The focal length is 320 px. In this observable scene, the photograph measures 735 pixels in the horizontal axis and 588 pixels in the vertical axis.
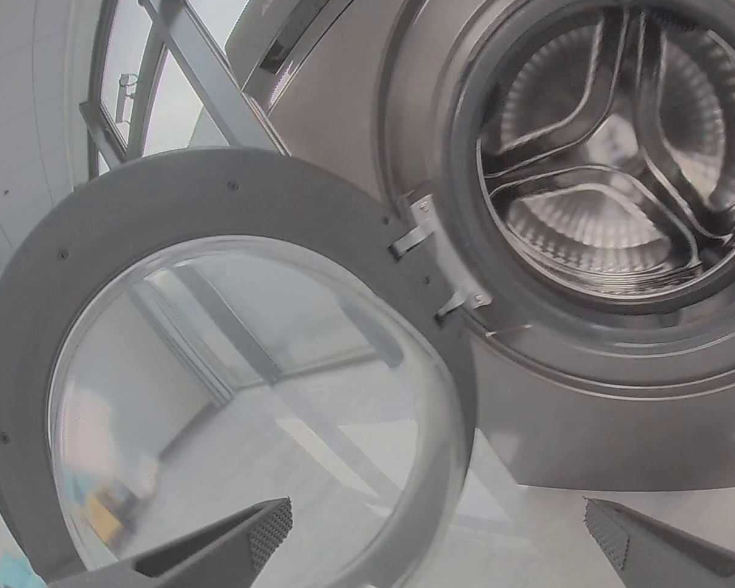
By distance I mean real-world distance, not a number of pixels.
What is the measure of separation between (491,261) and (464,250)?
0.093ft

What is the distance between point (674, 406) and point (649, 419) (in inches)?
1.36

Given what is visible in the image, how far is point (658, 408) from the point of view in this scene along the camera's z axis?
229mm

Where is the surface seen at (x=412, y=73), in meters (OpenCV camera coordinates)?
(0.030, -0.185, 0.237)

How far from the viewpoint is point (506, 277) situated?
286 mm

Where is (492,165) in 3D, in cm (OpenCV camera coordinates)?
(20.9, -23.2, 51.0)

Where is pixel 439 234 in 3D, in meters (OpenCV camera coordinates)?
(0.069, -0.060, 0.304)

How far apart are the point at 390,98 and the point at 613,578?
24.85 inches

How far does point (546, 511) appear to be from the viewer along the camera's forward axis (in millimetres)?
394

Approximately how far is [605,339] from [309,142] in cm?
36.6

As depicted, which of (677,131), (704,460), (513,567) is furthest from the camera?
(513,567)

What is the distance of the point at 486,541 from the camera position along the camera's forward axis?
16.47 inches

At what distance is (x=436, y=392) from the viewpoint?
256 mm

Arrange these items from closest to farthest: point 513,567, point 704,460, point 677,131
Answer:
point 704,460
point 677,131
point 513,567

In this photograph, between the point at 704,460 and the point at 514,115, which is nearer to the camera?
the point at 704,460

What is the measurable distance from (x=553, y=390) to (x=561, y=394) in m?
0.01

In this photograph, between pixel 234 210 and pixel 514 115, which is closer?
pixel 234 210

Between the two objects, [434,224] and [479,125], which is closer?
[479,125]

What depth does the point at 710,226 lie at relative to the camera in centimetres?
29.9

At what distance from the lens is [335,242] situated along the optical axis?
25.1 cm

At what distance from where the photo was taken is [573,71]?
1.148 ft

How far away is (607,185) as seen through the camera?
0.40m

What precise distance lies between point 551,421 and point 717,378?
0.674ft
